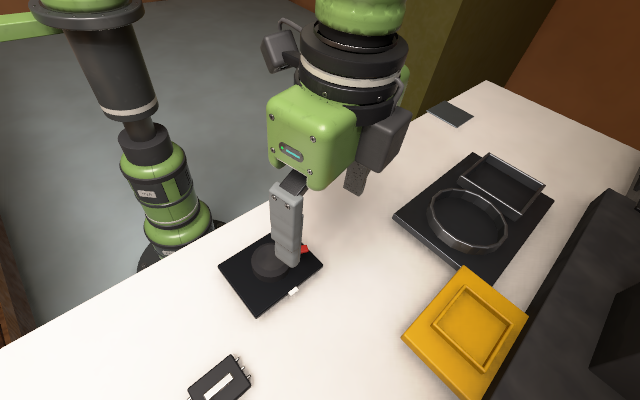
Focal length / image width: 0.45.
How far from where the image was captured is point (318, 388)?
0.287 m

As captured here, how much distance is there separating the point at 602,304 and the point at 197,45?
9.829 feet

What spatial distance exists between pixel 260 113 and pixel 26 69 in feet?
5.423

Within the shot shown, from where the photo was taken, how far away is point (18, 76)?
77.68 inches

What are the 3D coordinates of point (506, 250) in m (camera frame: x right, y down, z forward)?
(0.252, 0.068, 0.400)

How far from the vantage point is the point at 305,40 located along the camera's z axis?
0.163m

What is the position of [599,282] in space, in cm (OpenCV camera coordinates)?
(33.6, 9.9, 35.6)

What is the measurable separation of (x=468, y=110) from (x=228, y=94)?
181.4 cm

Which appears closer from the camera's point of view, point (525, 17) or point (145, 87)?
point (145, 87)

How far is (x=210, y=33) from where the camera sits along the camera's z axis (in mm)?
2755

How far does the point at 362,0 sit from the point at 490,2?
1.464 metres

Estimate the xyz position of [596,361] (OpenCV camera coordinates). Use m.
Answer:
(0.266, 0.155, 0.285)

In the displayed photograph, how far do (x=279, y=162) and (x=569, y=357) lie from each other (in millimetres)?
342

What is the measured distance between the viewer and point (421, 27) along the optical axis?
120.6cm

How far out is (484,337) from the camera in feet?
1.037

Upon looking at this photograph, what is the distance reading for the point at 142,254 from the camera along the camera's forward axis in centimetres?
117.7

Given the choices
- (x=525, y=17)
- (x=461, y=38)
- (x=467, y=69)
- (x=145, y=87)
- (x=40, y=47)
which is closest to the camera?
(x=145, y=87)

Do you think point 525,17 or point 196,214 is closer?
point 196,214

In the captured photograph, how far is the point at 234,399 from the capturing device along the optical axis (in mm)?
267

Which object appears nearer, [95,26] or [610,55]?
[95,26]

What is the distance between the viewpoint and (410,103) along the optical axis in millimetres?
1404

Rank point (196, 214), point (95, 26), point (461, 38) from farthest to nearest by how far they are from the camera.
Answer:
point (461, 38) > point (196, 214) > point (95, 26)

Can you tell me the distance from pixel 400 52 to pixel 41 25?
0.656 meters
